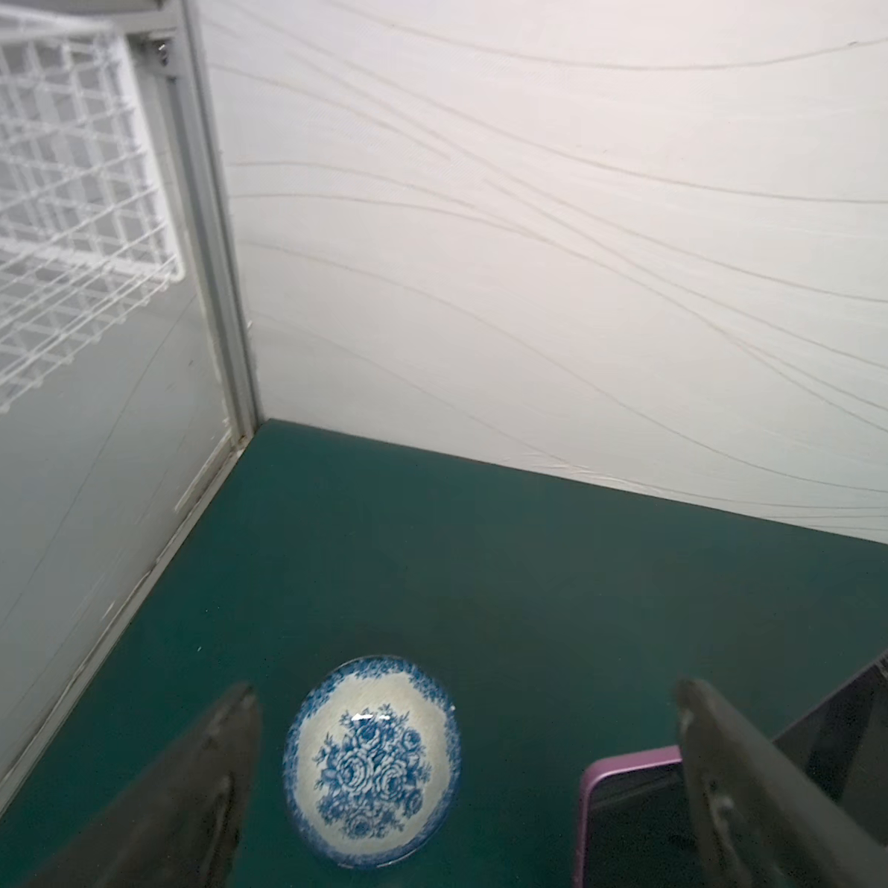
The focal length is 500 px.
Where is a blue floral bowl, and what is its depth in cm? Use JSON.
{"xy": [372, 740], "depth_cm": 37.5}
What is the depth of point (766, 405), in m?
0.53
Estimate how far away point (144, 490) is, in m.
0.47
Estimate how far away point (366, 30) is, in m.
0.39
